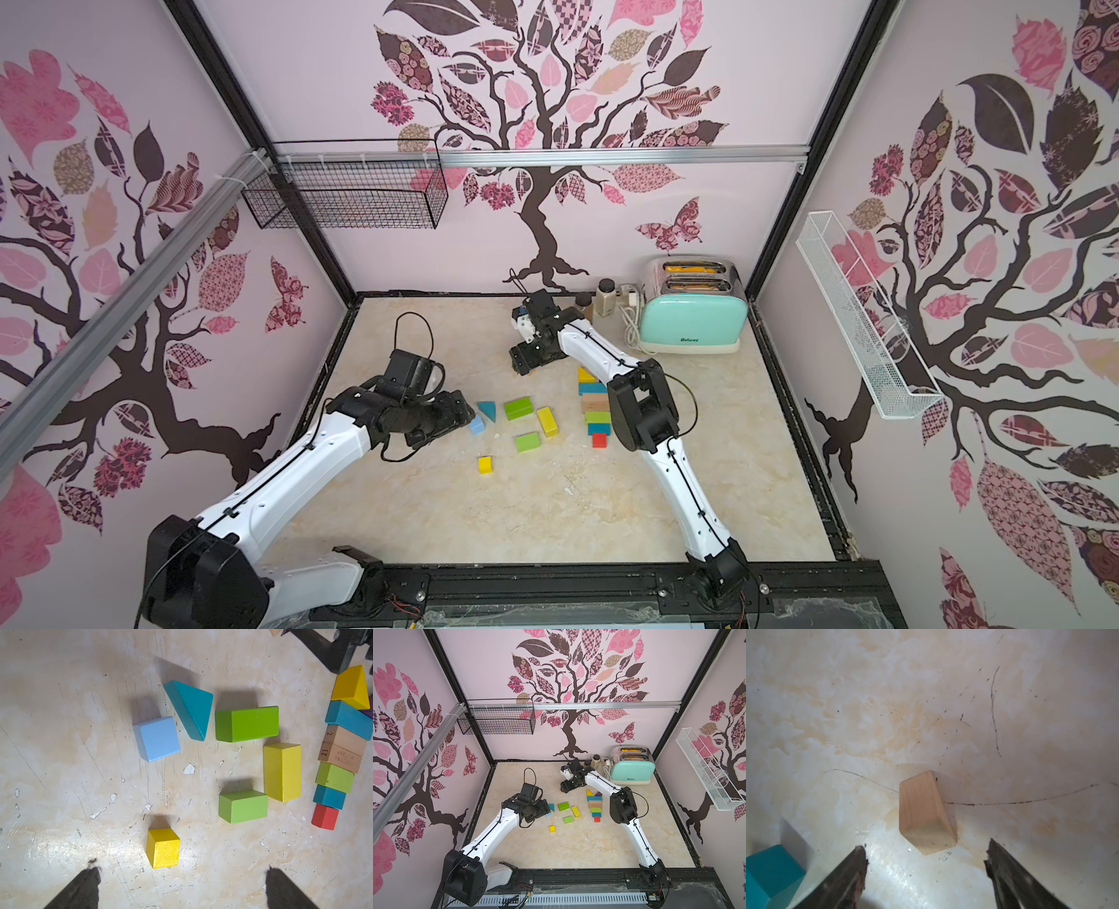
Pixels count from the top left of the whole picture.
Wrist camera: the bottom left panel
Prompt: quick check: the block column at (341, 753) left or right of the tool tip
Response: right

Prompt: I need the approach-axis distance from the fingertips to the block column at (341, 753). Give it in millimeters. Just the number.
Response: 215

